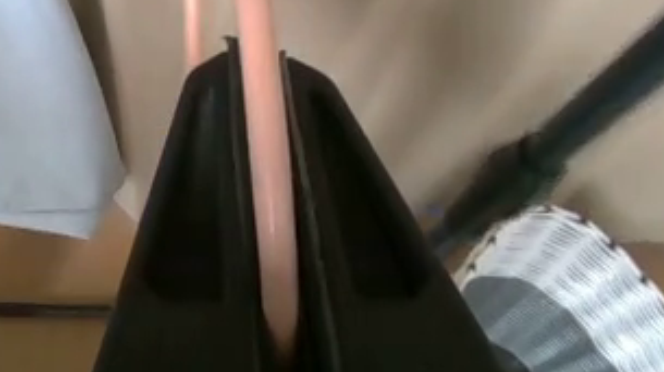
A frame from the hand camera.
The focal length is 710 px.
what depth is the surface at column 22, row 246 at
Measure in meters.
about 1.012 meters
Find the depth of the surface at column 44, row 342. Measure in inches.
about 38.8 inches
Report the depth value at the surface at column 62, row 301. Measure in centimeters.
about 100.7 centimeters
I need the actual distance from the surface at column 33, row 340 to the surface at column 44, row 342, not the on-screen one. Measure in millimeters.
about 16 millimeters
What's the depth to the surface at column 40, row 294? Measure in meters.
about 1.001 meters
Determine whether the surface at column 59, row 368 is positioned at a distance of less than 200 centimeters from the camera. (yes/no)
yes
